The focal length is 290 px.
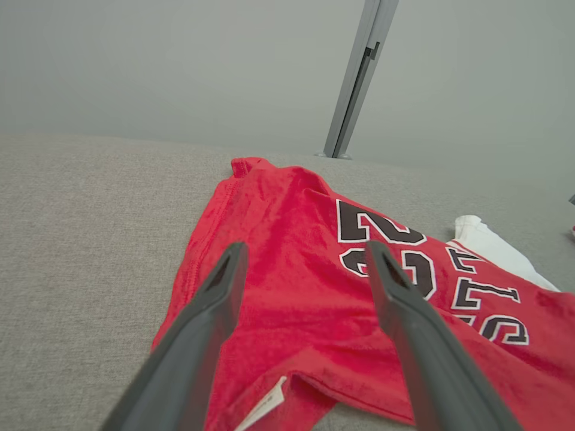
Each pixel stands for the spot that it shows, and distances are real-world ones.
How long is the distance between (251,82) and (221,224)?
1.482 feet

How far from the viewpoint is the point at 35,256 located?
0.219 m

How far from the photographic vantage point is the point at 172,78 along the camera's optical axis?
579 mm

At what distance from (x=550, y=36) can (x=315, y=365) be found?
2.944 ft

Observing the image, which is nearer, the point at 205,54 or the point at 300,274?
the point at 300,274

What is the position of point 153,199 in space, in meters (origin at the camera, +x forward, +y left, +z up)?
(0.287, 0.125, 0.015)

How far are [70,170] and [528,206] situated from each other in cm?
61.6

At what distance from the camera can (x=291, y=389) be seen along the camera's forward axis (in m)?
0.170

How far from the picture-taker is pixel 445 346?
2.45 inches

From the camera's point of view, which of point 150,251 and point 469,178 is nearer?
point 150,251

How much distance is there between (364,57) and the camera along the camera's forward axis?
619 millimetres

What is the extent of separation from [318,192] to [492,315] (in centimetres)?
17.5

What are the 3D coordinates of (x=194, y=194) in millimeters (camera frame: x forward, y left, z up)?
(301, 91, 20)

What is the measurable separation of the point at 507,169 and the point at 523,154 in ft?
0.201

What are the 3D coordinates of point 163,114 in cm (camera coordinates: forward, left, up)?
(62.1, 25.3, 20.7)

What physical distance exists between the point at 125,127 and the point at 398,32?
59.8 cm

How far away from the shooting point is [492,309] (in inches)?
8.36

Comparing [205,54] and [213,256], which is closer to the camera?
[213,256]

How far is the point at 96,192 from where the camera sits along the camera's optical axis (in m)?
0.284

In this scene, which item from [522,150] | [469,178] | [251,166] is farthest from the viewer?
[522,150]

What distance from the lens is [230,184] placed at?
30.1 centimetres

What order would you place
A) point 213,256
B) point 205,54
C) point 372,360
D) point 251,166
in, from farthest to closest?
point 205,54, point 251,166, point 213,256, point 372,360

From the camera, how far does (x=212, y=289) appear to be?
8.4 centimetres
